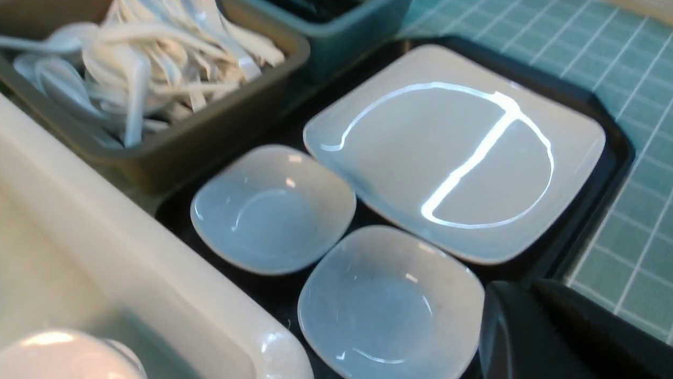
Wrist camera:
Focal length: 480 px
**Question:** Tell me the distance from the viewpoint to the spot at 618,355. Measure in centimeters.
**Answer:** It's 8.5 cm away.

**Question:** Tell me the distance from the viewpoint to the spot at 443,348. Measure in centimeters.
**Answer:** It's 34.1 cm away.

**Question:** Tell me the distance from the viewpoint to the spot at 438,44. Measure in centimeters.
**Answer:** It's 58.4 cm away.

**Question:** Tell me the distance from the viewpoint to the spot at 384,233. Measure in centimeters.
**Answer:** It's 38.9 cm away.

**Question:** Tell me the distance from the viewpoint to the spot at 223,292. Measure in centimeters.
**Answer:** It's 22.9 cm away.

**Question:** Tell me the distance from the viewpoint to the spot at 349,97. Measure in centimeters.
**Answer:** It's 52.0 cm away.

